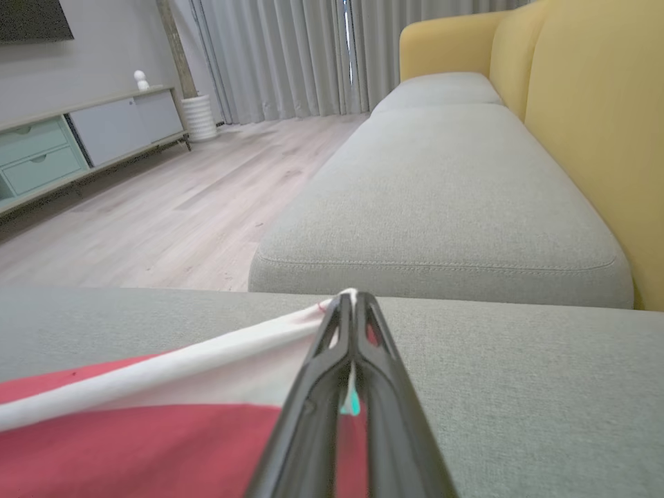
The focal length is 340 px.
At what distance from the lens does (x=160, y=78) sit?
3.102 meters

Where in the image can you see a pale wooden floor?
[182,208]

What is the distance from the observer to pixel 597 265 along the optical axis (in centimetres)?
41.0

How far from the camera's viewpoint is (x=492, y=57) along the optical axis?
2118 mm

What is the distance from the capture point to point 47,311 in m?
0.416

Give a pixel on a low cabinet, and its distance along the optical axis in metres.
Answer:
(43, 146), 1.894 metres

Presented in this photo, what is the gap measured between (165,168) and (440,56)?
2065 mm

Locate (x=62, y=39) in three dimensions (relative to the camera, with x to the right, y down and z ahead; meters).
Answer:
(-1.687, -1.315, 2.227)

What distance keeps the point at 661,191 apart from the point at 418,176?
356 millimetres

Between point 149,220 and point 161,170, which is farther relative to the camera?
point 161,170

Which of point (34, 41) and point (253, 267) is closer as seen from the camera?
point (253, 267)

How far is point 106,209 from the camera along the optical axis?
194.6cm

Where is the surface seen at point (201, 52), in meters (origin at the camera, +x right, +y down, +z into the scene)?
(-1.308, -1.975, 3.607)

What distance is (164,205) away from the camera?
1.872 meters

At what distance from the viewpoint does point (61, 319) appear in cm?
39.1

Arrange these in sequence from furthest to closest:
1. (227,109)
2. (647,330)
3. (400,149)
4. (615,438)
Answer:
(227,109) > (400,149) > (647,330) > (615,438)

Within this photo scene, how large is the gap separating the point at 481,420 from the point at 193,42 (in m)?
4.178

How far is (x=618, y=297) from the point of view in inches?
16.03

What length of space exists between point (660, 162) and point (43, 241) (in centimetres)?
223.5
